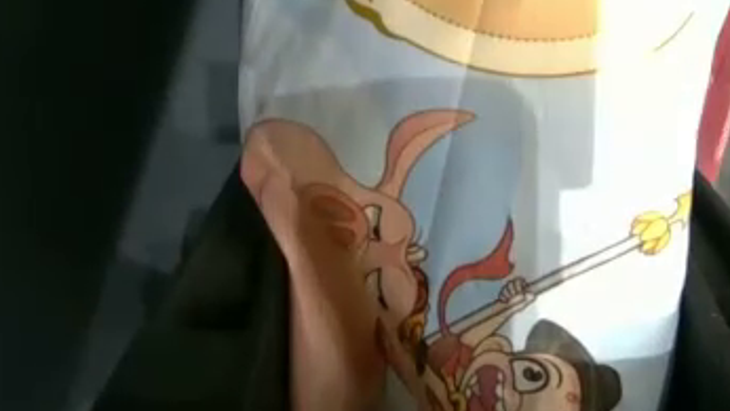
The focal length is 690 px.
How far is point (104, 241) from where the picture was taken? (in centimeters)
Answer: 24.9 centimeters
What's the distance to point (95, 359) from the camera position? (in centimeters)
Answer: 24.9 centimeters
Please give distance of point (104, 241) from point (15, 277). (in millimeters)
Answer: 34 millimeters
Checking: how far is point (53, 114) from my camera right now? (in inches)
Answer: 9.7 inches
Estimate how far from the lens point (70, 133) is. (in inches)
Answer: 9.6 inches
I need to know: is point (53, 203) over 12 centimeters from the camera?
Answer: yes
